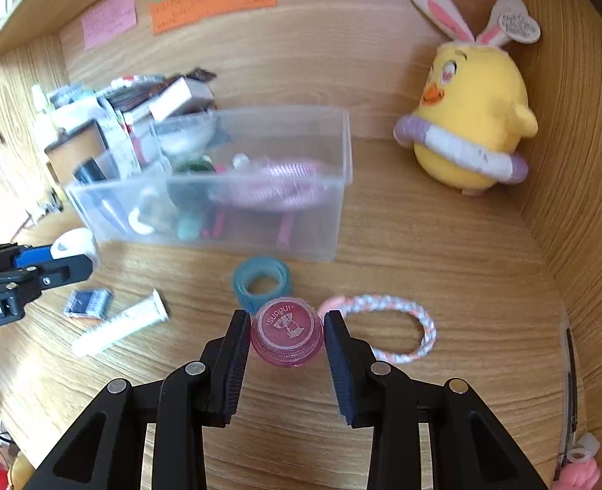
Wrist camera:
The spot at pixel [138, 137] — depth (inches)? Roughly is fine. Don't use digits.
eleven inches

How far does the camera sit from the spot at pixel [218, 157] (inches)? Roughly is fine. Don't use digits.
thirteen inches

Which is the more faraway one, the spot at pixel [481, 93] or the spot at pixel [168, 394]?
the spot at pixel [481, 93]

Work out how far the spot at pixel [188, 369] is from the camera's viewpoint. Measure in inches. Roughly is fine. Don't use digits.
three inches

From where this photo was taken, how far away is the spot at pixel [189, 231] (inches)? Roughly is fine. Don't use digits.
eight inches

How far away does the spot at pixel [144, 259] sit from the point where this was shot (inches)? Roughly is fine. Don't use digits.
eight inches

